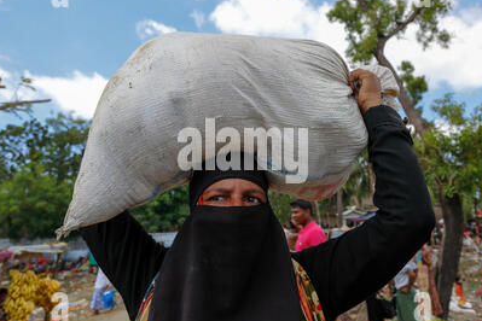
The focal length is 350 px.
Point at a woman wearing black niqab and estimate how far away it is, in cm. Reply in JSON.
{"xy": [257, 254], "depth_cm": 81.9}
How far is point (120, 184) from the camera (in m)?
0.780
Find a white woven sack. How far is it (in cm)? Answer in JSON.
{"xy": [226, 98], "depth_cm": 74.2}
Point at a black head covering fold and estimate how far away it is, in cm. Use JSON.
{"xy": [227, 270], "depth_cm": 77.5}
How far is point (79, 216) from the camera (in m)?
0.770
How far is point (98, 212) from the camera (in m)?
0.778
